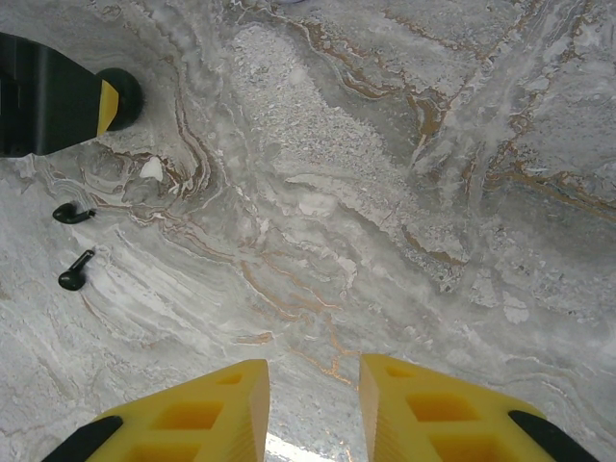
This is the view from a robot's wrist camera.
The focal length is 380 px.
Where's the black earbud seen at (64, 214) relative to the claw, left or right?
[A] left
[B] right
[A]
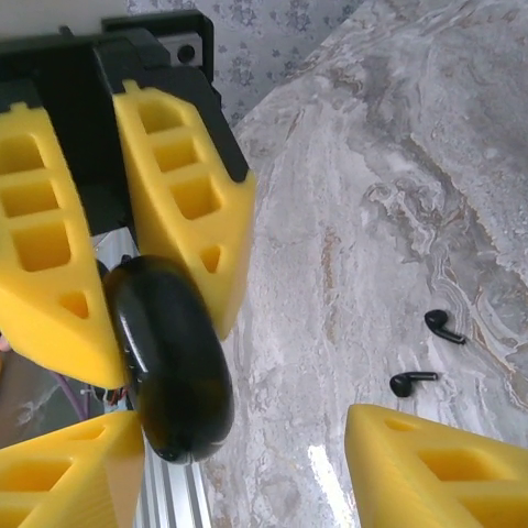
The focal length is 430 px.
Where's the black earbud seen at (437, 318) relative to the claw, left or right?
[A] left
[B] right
[B]
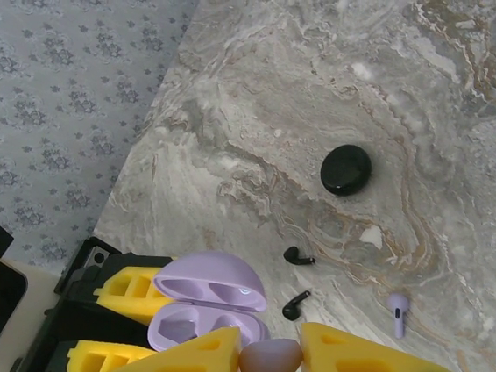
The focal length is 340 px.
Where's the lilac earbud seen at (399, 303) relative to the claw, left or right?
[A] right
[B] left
[A]
